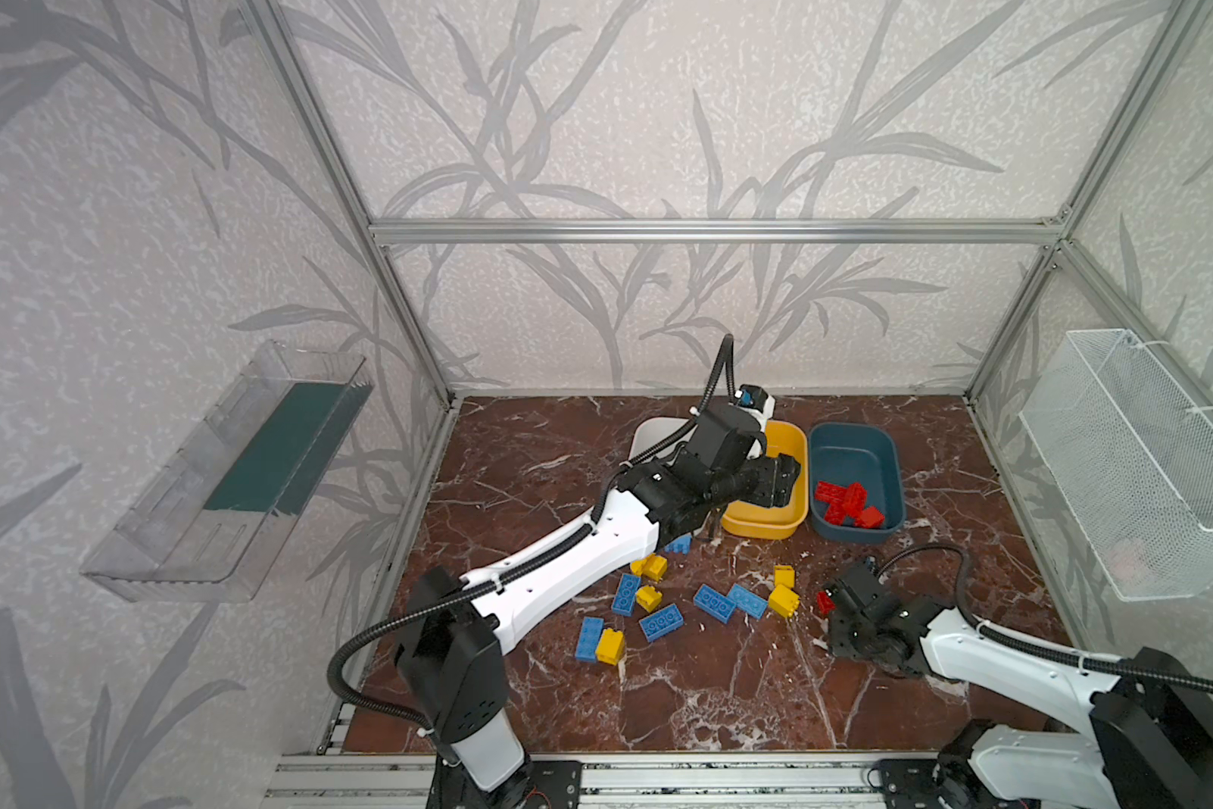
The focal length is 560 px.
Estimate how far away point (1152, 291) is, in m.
0.813
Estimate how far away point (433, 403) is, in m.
1.243
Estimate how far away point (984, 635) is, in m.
0.564
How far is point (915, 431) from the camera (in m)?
1.170
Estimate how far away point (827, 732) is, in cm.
80.2
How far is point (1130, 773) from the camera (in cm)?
42.8
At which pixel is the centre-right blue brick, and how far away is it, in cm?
(740, 597), 93.0 cm
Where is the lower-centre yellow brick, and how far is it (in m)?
(783, 598), 0.903 m
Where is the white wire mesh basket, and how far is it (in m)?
(1164, 504), 0.642 m
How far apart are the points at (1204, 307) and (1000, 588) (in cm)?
49.9
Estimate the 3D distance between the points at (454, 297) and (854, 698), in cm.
99.7
